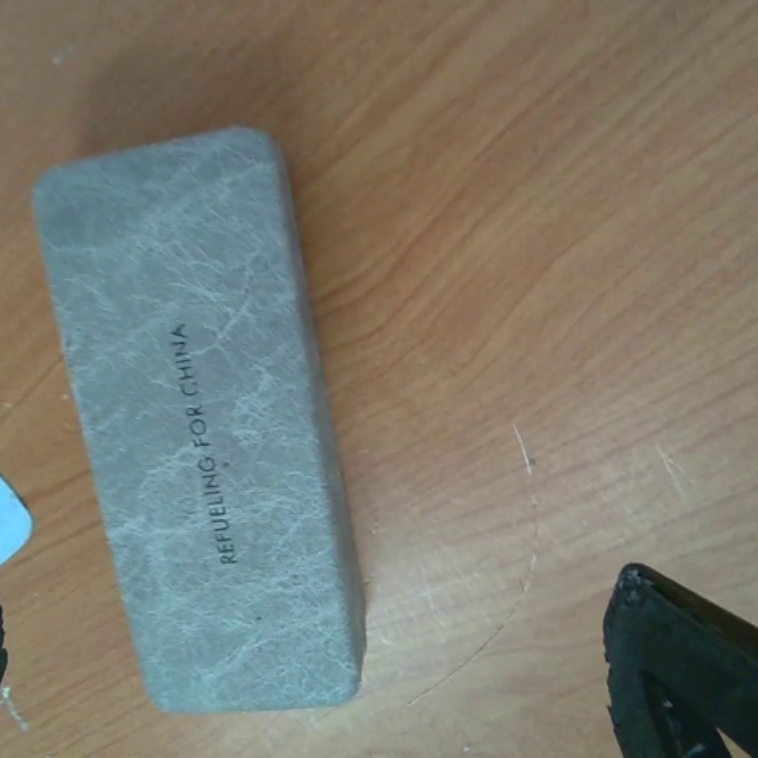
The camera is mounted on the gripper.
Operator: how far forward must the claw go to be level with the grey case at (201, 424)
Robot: 6.9 cm
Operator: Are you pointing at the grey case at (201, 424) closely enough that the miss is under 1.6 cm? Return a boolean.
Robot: false
